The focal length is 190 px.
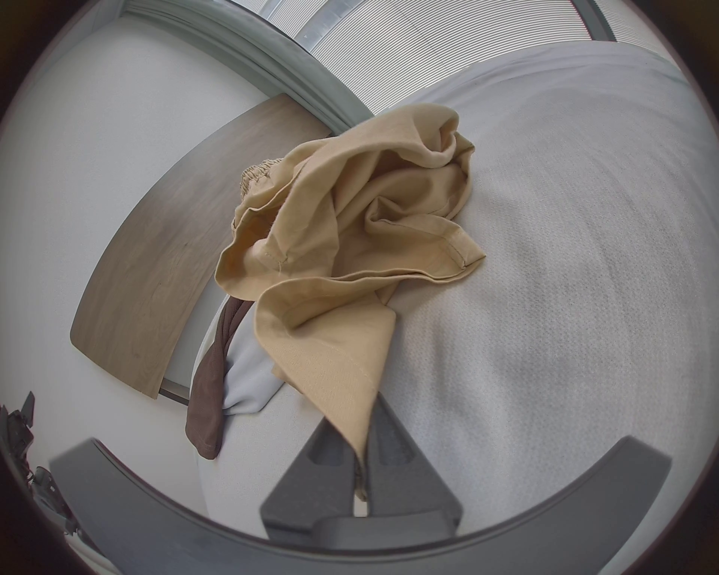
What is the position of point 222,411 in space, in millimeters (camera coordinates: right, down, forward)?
(-162, 147, 177)

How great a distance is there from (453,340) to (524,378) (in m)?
0.04

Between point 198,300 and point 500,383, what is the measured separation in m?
0.79

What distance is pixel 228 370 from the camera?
19.1cm

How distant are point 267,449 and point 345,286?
15.6 centimetres

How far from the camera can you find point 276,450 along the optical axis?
11.9cm

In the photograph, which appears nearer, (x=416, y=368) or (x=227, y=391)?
(x=416, y=368)

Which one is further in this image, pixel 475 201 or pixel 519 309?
pixel 475 201

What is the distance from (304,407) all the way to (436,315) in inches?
4.51

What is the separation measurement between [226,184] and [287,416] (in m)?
0.83

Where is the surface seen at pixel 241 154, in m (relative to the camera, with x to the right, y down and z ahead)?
(-0.497, -0.567, 0.645)

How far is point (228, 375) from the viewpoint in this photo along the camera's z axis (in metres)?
0.19

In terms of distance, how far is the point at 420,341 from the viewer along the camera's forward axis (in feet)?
0.32

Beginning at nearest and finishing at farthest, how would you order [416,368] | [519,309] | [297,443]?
[519,309], [416,368], [297,443]

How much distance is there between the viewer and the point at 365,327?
0.09m

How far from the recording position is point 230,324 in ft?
0.69

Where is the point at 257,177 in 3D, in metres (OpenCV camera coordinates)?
(-0.122, -0.132, 0.198)

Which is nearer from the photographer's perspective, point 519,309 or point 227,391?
point 519,309

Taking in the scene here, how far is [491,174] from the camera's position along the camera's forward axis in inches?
4.62

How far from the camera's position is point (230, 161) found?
2.021ft

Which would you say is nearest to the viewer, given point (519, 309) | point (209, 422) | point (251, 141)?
point (519, 309)

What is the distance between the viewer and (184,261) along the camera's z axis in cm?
51.3

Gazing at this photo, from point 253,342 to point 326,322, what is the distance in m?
0.13
